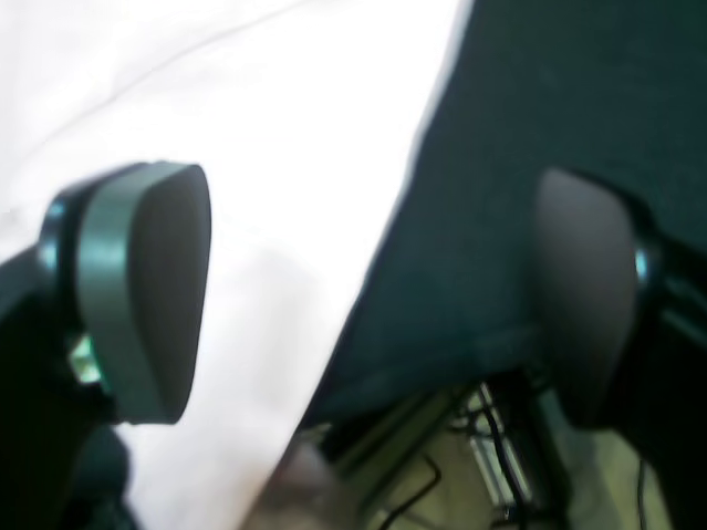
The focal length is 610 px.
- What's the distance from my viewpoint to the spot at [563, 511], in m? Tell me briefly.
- The camera is separated from the spot at [563, 511] by 0.848m.
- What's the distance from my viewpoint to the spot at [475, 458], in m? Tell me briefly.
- The camera is separated from the spot at [475, 458] by 0.881m.
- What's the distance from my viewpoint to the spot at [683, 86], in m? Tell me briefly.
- The camera is separated from the spot at [683, 86] by 0.153m.
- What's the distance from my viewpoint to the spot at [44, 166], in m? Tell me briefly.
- The camera is separated from the spot at [44, 166] by 0.238m.
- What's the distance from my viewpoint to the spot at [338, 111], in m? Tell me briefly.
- The camera is separated from the spot at [338, 111] by 0.189m.
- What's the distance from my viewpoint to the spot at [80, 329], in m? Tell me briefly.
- The camera is separated from the spot at [80, 329] by 0.077m.
